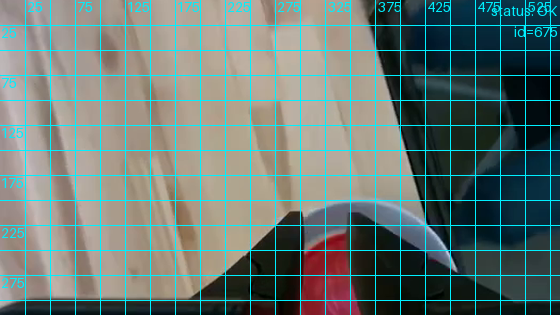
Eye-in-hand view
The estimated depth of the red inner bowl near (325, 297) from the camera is 27 centimeters.
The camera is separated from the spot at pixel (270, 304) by 5 centimeters.
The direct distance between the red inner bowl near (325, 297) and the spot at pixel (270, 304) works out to 24 centimeters.
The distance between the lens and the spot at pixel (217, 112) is 34 centimeters.
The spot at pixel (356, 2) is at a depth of 34 centimeters.
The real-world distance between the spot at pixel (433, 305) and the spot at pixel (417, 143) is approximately 30 centimeters.
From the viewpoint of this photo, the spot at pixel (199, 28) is 35 centimeters away.
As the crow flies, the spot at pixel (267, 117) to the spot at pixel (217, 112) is 5 centimeters.
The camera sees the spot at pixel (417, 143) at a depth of 33 centimeters.
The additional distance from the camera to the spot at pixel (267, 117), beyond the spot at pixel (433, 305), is 28 centimeters.
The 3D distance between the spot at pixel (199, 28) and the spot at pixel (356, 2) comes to 16 centimeters.
